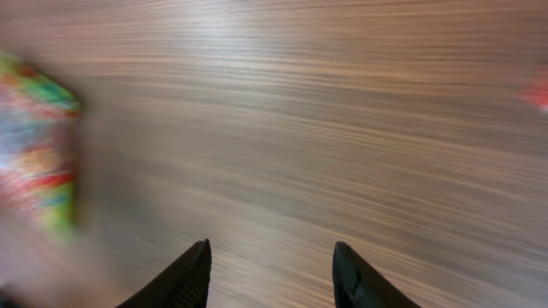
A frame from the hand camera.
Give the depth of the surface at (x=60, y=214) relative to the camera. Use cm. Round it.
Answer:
28 cm
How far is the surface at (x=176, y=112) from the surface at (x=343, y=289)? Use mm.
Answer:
170 mm
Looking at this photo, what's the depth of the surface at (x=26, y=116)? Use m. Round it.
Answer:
0.24 m
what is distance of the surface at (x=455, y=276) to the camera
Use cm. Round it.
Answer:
14 cm
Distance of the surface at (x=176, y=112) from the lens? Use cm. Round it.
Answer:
20 cm
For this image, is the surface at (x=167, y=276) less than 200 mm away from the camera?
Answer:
yes
